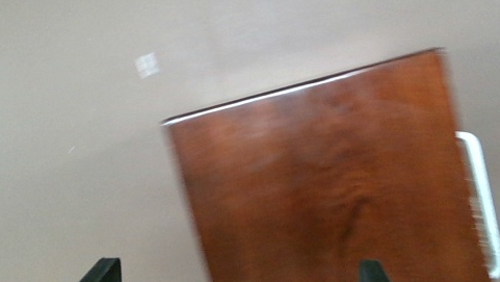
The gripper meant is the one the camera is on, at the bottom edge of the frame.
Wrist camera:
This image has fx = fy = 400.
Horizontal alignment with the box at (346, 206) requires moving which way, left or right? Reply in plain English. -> With the gripper as reference, the box at (346, 206) sits to the right.
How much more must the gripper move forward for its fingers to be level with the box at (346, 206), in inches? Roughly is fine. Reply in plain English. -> For the fingertips to be even with the box at (346, 206), the arm must advance 8 inches.
